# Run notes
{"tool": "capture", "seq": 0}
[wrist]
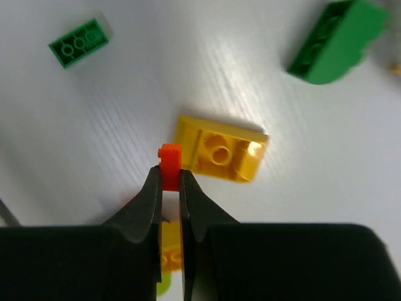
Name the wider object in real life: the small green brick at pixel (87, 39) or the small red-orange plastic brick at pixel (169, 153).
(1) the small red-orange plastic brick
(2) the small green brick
(2)

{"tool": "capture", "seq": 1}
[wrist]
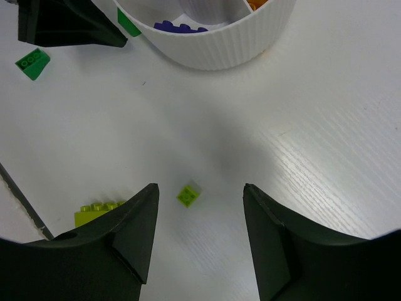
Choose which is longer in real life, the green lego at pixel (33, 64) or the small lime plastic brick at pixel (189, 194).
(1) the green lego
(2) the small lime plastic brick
(1)

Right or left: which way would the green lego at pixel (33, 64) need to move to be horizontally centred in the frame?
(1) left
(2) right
(2)

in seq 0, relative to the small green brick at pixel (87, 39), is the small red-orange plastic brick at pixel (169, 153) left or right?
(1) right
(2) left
(1)

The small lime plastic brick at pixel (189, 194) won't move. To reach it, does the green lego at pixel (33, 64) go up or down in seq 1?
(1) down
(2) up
(1)

